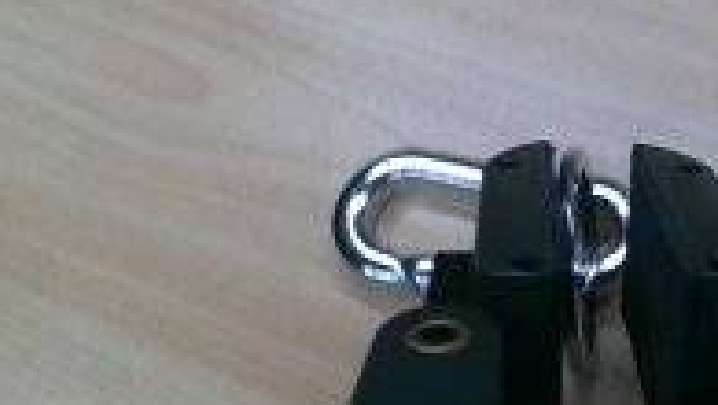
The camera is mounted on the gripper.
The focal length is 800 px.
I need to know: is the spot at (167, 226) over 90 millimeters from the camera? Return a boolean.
True
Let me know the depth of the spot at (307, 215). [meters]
I'd estimate 0.136 meters.
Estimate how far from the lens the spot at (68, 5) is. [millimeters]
The depth is 172 millimeters.
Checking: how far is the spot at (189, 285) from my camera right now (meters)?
I'd estimate 0.136 meters.
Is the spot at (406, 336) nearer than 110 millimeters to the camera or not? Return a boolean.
True
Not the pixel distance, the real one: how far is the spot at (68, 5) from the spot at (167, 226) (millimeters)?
Just about 58 millimeters.
